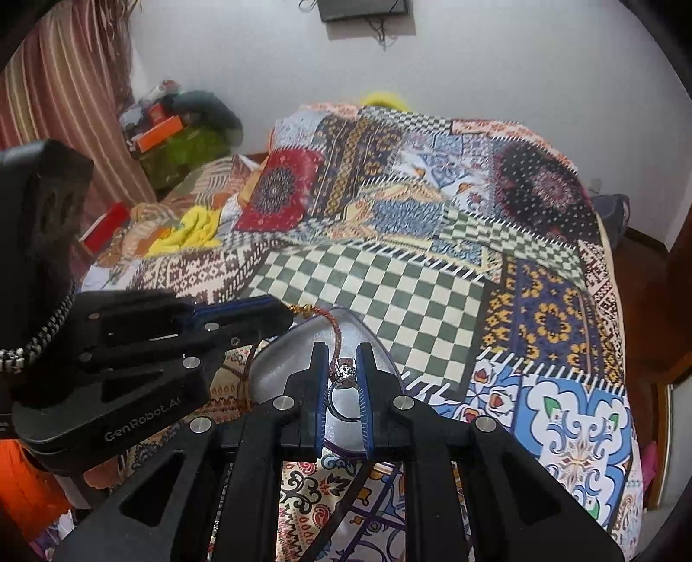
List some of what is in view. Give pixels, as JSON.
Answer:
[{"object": "silver ring", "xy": [344, 372]}, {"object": "clear dish", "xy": [281, 359]}]

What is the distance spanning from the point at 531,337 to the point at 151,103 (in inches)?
72.53

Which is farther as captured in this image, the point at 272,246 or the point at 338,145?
the point at 338,145

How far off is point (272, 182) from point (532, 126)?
4.000ft

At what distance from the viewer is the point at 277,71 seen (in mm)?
1060

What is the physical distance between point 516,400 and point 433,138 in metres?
0.595

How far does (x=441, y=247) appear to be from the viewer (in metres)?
0.238

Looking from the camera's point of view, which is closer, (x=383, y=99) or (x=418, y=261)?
(x=418, y=261)

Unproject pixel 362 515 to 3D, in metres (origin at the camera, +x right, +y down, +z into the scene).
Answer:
(0.015, 0.134, 0.113)

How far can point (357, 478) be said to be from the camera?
0.434 ft

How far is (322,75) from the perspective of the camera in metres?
1.031

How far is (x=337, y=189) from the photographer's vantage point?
489 mm

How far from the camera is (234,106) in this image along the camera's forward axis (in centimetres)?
128.5

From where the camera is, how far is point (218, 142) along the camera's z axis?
140.2 centimetres

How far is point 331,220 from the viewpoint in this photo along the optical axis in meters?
0.449

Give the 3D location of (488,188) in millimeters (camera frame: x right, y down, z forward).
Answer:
(283, -182, 419)

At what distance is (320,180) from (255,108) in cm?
122.8

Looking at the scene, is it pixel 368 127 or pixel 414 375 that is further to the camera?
pixel 368 127
